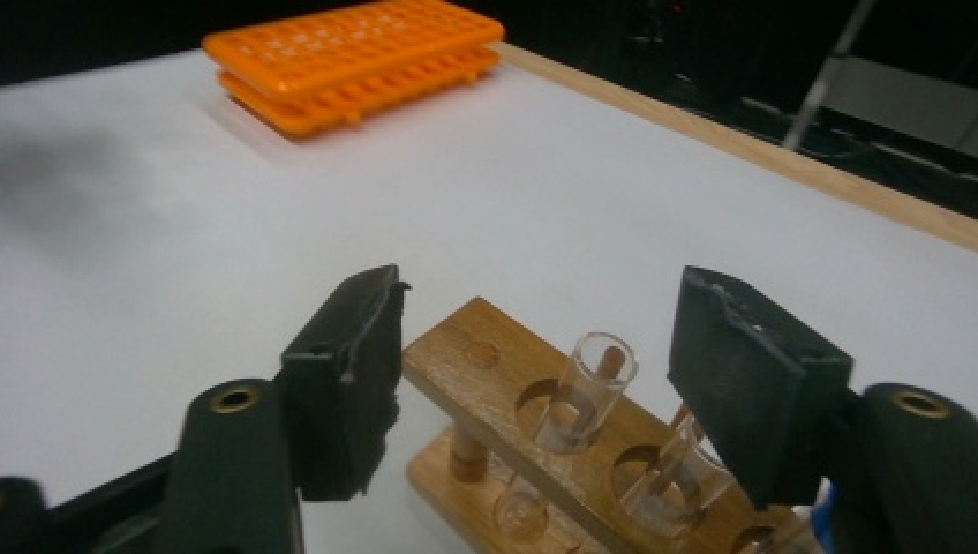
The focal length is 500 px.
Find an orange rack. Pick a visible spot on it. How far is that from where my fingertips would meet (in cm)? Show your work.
Where the fingertips would meet: pixel (527, 305), depth ≈ 11.2 cm
Orange rack: pixel (324, 68), depth ≈ 38.2 cm
Ahead = object depth - fingertip depth = 38.2 - 11.2 = 27.0 cm
Right of the fingertips ≈ -13.4 cm
Down from the fingertips ≈ -16.6 cm
Distance = sqrt(ahead^2 + right^2 + down^2) = sqrt(27.0^2 + (-13.4)^2 + (-16.6)^2) = 34.4 cm
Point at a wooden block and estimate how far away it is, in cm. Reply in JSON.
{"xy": [480, 363], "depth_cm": 14.3}
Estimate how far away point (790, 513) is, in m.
0.110
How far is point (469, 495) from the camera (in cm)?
18.5
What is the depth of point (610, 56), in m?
1.534
